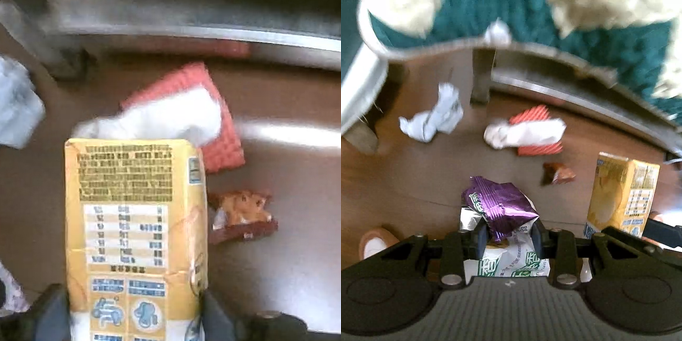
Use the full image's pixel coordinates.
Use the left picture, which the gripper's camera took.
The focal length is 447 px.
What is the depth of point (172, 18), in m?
0.322
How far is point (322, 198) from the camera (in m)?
0.366
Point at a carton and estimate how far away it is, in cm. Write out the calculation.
Position in the image: (138, 263)
Endpoints: (66, 278), (207, 277)
Apparent size = √((207 - 66)² + (278 - 277)²) = 141 px
True size ≈ 4.3 cm
Depth = focal length · true size / apparent size = 447 · 4.3 / 141 = 13.6 cm
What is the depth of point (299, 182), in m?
0.374
